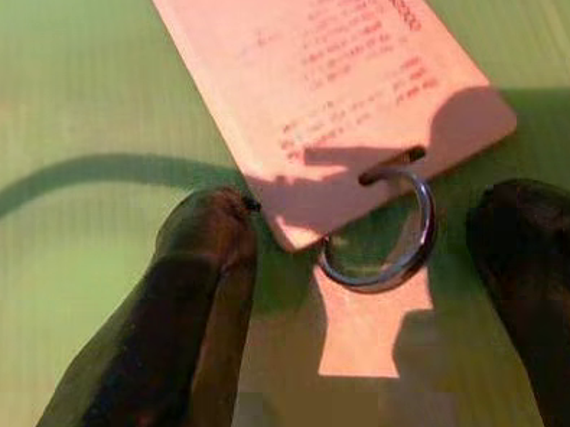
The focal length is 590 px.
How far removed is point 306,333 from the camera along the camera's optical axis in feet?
0.345

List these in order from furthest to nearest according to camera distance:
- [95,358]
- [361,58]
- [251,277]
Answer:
[361,58]
[251,277]
[95,358]

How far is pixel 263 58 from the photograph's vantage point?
0.119m

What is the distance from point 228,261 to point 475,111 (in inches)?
2.32

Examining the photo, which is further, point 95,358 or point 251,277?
point 251,277

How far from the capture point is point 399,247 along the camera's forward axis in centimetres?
9.8

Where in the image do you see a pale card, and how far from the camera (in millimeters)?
(319, 56), 117 millimeters

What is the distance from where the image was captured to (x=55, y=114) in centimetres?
13.5

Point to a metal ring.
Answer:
[377,241]

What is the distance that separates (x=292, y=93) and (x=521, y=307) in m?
0.059

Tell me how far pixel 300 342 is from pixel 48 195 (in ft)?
0.211

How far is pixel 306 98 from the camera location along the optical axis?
113mm

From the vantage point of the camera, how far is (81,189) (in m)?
0.128

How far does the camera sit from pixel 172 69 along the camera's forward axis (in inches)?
5.08

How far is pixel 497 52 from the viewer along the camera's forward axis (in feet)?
0.386

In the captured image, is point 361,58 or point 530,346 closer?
point 530,346

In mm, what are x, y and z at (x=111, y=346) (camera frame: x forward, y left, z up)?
(66, 18, -14)

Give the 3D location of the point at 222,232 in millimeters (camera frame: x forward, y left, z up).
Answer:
(85, 9, -3)

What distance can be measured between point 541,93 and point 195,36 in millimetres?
73
